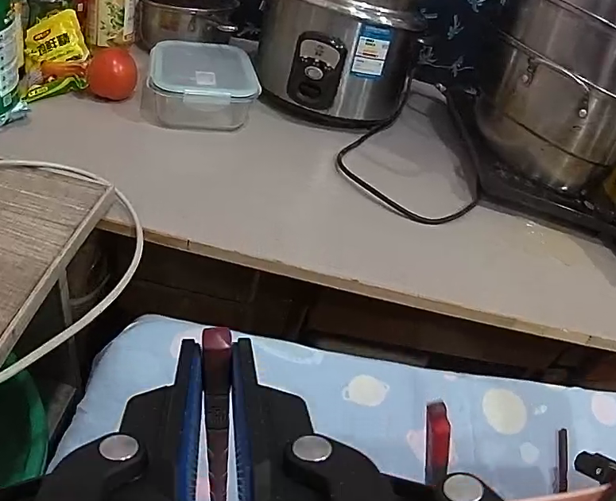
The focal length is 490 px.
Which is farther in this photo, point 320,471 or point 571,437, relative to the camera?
point 571,437

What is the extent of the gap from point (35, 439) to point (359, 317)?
0.430 m

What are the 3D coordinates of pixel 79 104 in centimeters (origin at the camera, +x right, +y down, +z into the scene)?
(-31.8, -20.8, 61.5)

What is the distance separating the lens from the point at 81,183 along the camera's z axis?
446 mm

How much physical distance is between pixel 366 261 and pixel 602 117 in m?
0.395

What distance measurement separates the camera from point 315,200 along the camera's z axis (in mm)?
567

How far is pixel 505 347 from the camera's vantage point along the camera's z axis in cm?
65.9

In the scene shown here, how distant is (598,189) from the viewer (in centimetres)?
70.2

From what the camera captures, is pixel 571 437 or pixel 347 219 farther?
pixel 347 219

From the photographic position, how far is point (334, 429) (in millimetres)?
392

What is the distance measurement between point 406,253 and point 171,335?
0.266 m

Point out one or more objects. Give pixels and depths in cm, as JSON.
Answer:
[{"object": "dark red chopstick", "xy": [217, 441], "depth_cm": 12.3}, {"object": "blue spotted cloth", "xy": [374, 409], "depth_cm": 41.4}, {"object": "grey counter", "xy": [295, 203], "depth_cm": 55.5}, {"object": "rice cooker", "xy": [335, 36], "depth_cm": 61.7}]

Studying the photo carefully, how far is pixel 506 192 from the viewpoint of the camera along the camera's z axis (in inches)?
25.58

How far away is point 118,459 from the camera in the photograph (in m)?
0.068

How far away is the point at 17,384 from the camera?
498 mm

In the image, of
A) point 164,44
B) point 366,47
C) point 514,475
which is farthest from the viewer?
point 164,44

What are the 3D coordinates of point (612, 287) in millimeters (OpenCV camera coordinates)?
(441, 57, 601)

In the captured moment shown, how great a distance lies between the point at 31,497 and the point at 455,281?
505 millimetres
